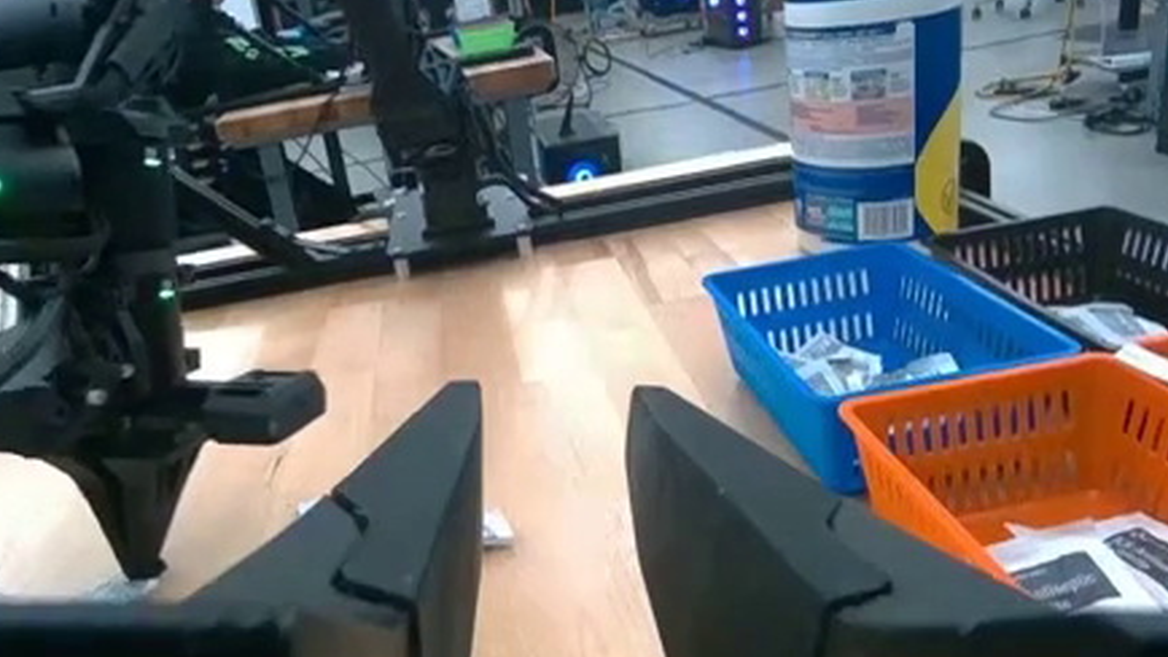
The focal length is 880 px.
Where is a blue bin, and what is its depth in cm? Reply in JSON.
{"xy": [873, 294], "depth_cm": 50.4}
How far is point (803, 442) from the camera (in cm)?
40.3
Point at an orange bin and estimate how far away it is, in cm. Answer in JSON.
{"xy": [1053, 442], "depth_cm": 36.3}
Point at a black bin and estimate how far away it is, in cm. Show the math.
Pixel: (1096, 254)
Opposite edges: (1128, 302), (1143, 217)
Size in pixels = √((1143 - 1128)² + (302 - 217)²) = 86 px
Real size ≈ 4.9 cm
Distance from the camera = focal length · real size / size in pixels = 880 · 4.9 / 86 = 50.1 cm
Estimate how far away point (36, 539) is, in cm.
46.1
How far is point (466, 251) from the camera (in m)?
0.746
